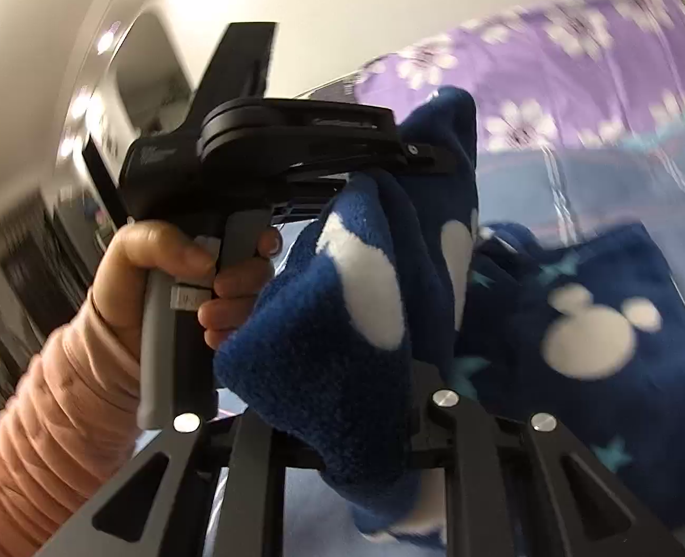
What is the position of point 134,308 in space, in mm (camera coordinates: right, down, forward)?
(-99, 16, 131)

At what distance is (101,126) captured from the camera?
8.589 ft

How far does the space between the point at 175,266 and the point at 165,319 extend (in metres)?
0.025

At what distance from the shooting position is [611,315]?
0.549 ft

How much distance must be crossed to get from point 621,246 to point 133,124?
3.715 m

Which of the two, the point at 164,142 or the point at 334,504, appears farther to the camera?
the point at 334,504

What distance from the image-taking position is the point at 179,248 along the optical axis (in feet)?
0.399

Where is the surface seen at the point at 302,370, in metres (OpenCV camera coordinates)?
(-0.008, 0.019, 0.064)

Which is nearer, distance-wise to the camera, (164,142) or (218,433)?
(218,433)

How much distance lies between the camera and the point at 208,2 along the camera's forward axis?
1.292 m

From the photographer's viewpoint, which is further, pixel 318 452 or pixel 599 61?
pixel 599 61

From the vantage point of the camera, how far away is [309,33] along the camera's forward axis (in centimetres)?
118.7

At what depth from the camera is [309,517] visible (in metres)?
0.193

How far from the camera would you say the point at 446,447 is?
65 mm

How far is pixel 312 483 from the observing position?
0.220 meters

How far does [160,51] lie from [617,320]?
3.245 m

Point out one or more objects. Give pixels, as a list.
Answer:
- pink ribbed sleeve [41, 420]

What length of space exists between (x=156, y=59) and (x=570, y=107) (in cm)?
309.3
